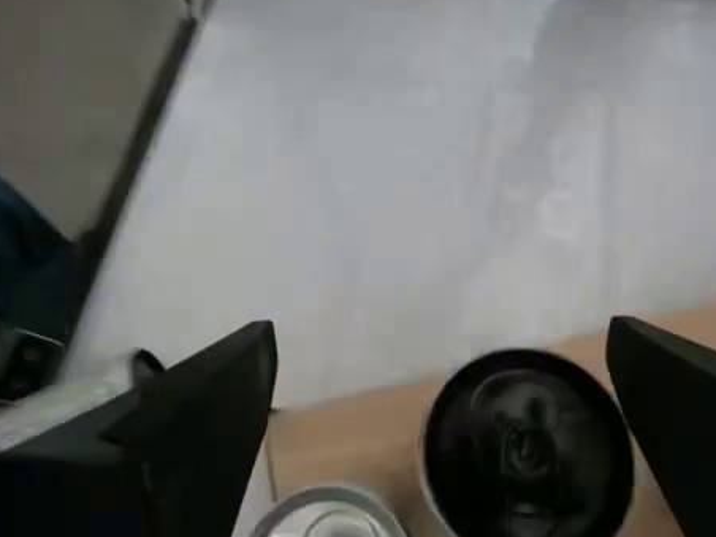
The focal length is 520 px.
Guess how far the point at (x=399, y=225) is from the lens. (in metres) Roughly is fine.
Close to 0.37 metres.
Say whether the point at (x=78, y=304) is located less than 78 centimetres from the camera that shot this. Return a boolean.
True
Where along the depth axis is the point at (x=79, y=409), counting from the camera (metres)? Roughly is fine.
Approximately 0.30 metres.
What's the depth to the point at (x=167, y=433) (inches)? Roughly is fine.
Close to 3 inches.
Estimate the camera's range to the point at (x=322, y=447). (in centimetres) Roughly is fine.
About 29 centimetres from the camera.
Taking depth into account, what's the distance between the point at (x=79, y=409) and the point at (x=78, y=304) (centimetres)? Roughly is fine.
Straight line: 10 centimetres.
